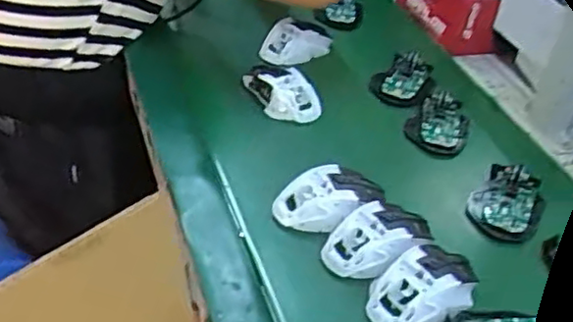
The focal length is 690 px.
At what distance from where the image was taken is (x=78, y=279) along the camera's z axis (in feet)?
1.542

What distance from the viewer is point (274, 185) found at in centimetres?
76.9

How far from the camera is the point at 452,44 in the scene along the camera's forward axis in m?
1.012

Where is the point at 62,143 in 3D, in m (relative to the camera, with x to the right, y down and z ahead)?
(-0.290, -0.022, 0.905)

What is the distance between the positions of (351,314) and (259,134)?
0.275 meters

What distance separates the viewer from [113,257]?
1.595 ft

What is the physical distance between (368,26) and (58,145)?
18.17 inches

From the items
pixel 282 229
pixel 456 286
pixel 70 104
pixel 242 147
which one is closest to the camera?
pixel 456 286

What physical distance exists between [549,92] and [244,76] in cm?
38.1

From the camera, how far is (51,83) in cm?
88.6

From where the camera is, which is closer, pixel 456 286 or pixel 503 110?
pixel 456 286

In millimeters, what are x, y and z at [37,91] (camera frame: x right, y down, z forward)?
(-316, -88, 890)

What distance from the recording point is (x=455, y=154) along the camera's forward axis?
2.606 feet

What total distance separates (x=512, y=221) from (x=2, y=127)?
64.8 centimetres

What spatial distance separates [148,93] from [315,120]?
0.205 m

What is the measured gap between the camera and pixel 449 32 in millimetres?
1011

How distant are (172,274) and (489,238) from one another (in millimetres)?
330

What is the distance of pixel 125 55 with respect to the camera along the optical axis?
2.885 feet

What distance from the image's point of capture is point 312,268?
64.5 cm

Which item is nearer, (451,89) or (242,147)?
(242,147)

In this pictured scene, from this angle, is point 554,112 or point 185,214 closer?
point 185,214

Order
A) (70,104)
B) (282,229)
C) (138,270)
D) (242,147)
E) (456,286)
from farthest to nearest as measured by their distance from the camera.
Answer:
(70,104), (242,147), (282,229), (456,286), (138,270)

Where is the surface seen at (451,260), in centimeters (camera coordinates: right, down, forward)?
(15.0, 9.0, 62.6)
